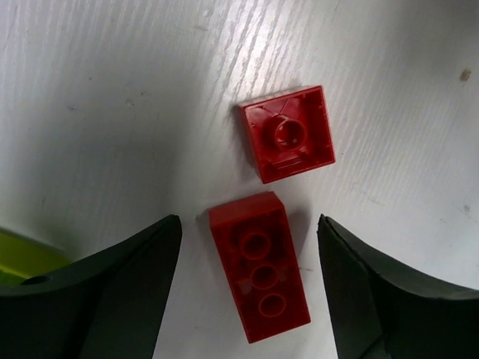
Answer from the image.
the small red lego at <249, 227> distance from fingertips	13 mm.
